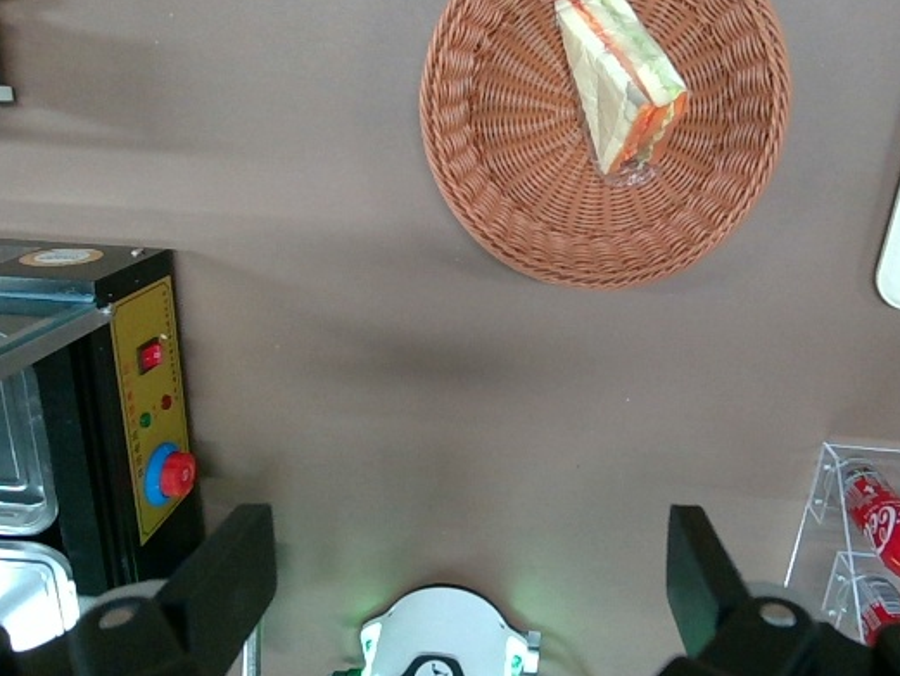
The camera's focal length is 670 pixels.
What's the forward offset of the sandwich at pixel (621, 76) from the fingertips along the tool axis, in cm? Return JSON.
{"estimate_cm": 33.7}
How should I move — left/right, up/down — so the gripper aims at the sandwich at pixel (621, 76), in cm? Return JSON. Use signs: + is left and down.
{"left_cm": -8.0, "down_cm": -15.6}
